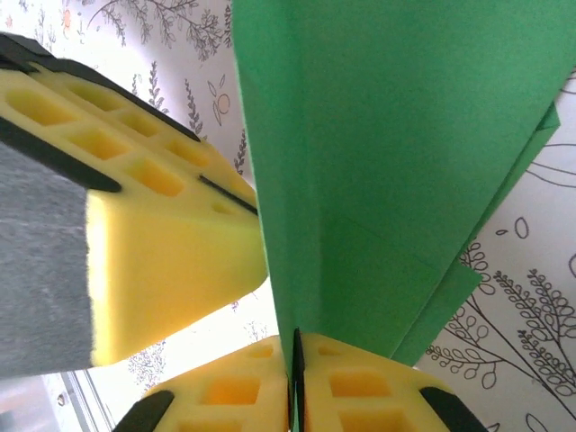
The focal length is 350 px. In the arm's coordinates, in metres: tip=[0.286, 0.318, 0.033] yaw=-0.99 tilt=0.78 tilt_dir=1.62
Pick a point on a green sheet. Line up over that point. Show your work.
Green sheet: pixel (392, 112)
Going straight down, the gripper lands at: (327, 331)
Error right in the image ~ 0.021 m
Error up in the image ~ 0.061 m
Image right, in the arm's axes = (cos(yaw), sin(yaw)) = (cos(-0.99), sin(-0.99)) = (0.549, -0.836)
Image up, in the arm's axes = (-sin(yaw), cos(yaw)) = (0.836, 0.549)
Move = error right * image right + error up * image up = 0.021 * (0.549, -0.836) + 0.061 * (0.836, 0.549) = (0.063, 0.016) m
Goal = tip + move = (0.286, 0.318) + (0.063, 0.016) = (0.349, 0.334) m
Length of the move = sqrt(0.063**2 + 0.016**2) = 0.065 m
Lined up to begin with (within 0.02 m)? 0.065 >= 0.02, so no
